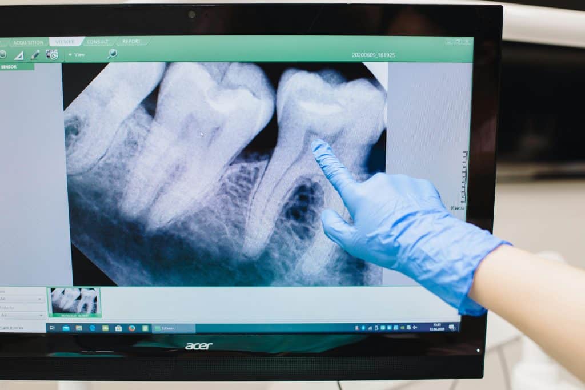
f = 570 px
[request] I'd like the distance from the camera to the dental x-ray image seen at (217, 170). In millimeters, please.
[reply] approx. 510 mm
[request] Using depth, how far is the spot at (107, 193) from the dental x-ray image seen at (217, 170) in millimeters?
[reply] approx. 101 mm
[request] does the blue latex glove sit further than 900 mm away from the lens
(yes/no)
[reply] no
